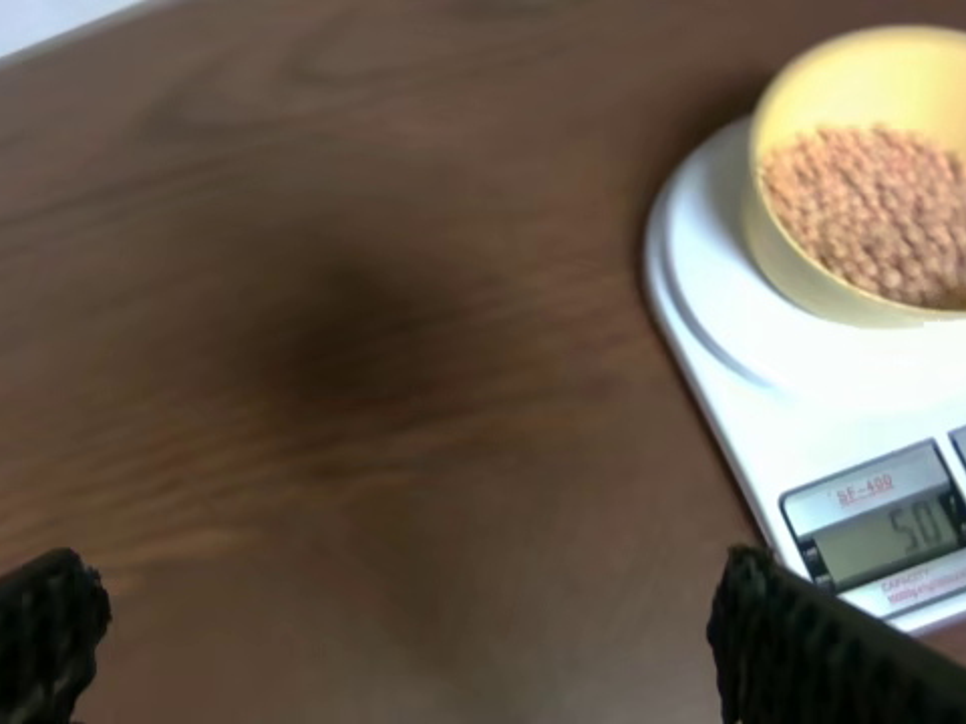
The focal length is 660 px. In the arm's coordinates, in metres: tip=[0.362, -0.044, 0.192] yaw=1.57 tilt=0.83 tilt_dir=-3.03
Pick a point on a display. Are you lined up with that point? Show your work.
Display: pixel (902, 533)
Where the gripper would land if lowered straight down: (463, 609)
Offset right in the image: about 0.170 m
Offset up in the image: about 0.027 m
Image right, in the arm's axes = (cos(yaw), sin(yaw)) = (cos(1.57), sin(1.57)) = (0.001, 1.000)
Image up, in the arm's axes = (-sin(yaw), cos(yaw)) = (-1.000, 0.001)
Move = offset right * image right + offset up * image up = 0.170 * (0.001, 1.000) + 0.027 * (-1.000, 0.001) = (-0.027, 0.170) m
New position = tip + move = (0.362, -0.044) + (-0.027, 0.170) = (0.335, 0.126) m
Distance to move = sqrt((-0.027)^2 + 0.170^2) = 0.172 m
Lined up (within 0.02 m)? 0.172 >= 0.02, so no
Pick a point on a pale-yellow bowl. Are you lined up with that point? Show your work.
Pale-yellow bowl: pixel (934, 81)
Where the gripper would land if lowered straight down: (463, 609)
Offset right in the image: about 0.190 m
Offset up in the image: about 0.190 m
Image right, in the arm's axes = (cos(yaw), sin(yaw)) = (cos(1.57), sin(1.57)) = (0.001, 1.000)
Image up, in the arm's axes = (-sin(yaw), cos(yaw)) = (-1.000, 0.001)
Move = offset right * image right + offset up * image up = 0.190 * (0.001, 1.000) + 0.190 * (-1.000, 0.001) = (-0.190, 0.190) m
New position = tip + move = (0.362, -0.044) + (-0.190, 0.190) = (0.172, 0.146) m
Distance to move = sqrt((-0.190)^2 + 0.190^2) = 0.269 m
Lined up (within 0.02 m)? 0.269 >= 0.02, so no
